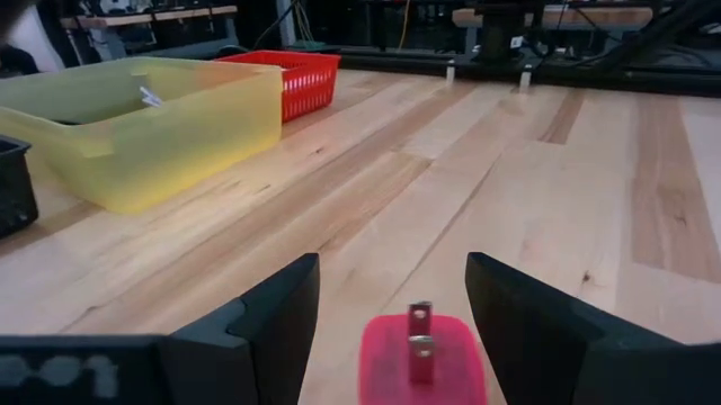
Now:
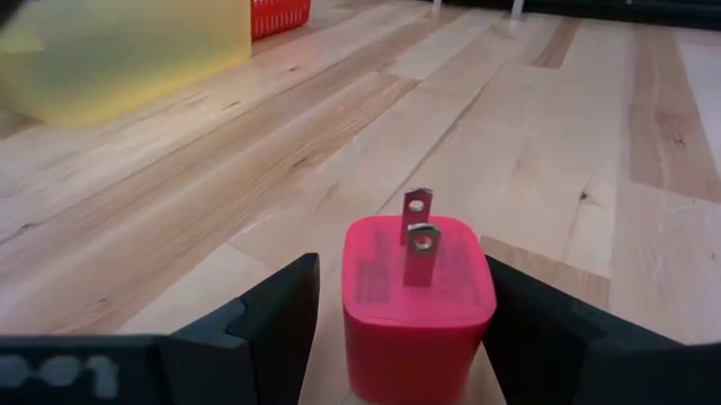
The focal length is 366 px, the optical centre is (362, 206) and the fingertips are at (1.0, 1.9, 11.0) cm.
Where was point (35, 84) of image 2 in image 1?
[102, 178]
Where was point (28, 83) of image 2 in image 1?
[97, 178]
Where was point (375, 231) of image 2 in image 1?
[387, 329]
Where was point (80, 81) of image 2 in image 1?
[137, 174]
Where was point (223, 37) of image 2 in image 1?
[257, 124]
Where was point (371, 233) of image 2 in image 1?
[383, 332]
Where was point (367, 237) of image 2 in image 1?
[380, 336]
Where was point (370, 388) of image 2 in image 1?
out of view
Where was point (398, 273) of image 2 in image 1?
[405, 369]
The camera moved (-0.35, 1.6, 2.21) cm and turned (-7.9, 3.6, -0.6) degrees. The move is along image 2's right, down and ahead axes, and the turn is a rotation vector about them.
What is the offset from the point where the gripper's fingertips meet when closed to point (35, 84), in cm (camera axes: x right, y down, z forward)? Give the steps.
Match in image 1: (102, 178)
Lens distortion: small
Without the rotation = (102, 178) rotated by (7.9, -3.6, 0.6) degrees = (60, 121)
Parallax in y = 121 - 84 = 37 px
Pixels from centre = 121 - 206 = -85 px
Depth = (focal length × move down - pixels from centre × move ahead) / parallax = (366 × 1.6 - (-85) × 2.21) / 37 = (585.6 - (-187.85)) / 37 = 773.45 / 37 = 20.9 cm
Right of the camera ≈ -18.9 cm
Down from the camera ≈ -7.0 cm
Offset = (right, down, depth) - fingertips = (-18.9, -7.0, 20.9) - (1.0, 1.9, 11.0) = (-19.9, -8.9, 9.9) cm
Is that point where the fingertips would close? no
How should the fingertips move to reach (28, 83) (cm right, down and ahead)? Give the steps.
Match in image 1: (97, 178)
Lens distortion: small
Without the rotation = (97, 178) rotated by (7.9, -3.6, 0.6) degrees = (54, 120)
Parallax in y = 120 - 83 = 37 px
Pixels from centre = 120 - 206 = -86 px
Depth = (focal length × move down - pixels from centre × move ahead) / parallax = (366 × 1.6 - (-86) × 2.21) / 37 = (585.6 - (-190.06)) / 37 = 775.66 / 37 = 21.0 cm
Right of the camera ≈ -19.4 cm
Down from the camera ≈ -7.1 cm
Offset = (right, down, depth) - fingertips = (-19.4, -7.1, 21.0) - (1.0, 1.9, 11.0) = (-20.4, -9.0, 10.0) cm
Is that point where the fingertips would close? no
